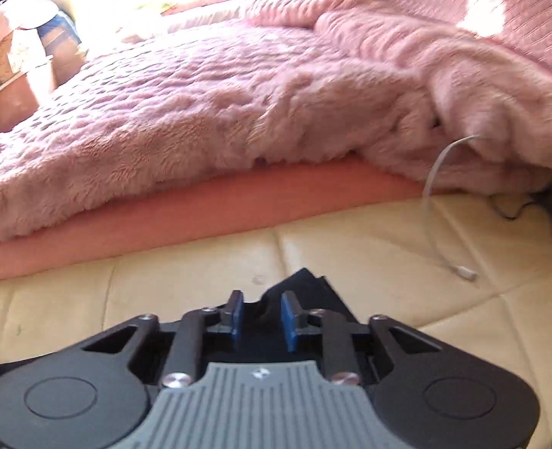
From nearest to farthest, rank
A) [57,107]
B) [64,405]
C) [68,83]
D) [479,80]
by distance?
[64,405] < [479,80] < [57,107] < [68,83]

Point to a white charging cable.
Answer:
(428, 186)

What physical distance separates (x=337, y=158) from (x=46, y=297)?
1.353 feet

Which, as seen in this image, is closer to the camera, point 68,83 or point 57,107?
point 57,107

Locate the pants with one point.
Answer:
[304,290]

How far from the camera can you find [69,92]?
0.922 meters

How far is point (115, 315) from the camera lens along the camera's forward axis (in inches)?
9.50

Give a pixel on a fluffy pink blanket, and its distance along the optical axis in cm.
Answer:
[228,106], 33.7 cm

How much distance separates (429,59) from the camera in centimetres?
25.9

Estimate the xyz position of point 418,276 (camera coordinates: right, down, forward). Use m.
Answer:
(0.133, 0.047, 0.239)

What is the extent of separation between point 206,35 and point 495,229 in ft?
4.676

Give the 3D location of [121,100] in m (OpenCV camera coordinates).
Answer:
(-0.346, -0.284, 0.531)

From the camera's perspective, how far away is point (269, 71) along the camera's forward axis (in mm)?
421

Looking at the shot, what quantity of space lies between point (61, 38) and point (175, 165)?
6.640ft

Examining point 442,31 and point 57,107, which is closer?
point 442,31

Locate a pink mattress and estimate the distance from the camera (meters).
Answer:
(189, 217), 0.323 meters

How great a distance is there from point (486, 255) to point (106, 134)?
48.9cm

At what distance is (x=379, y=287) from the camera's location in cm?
23.8

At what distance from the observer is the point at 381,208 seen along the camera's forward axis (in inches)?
12.10

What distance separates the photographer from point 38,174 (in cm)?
29.6

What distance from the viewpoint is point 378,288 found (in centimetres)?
23.7
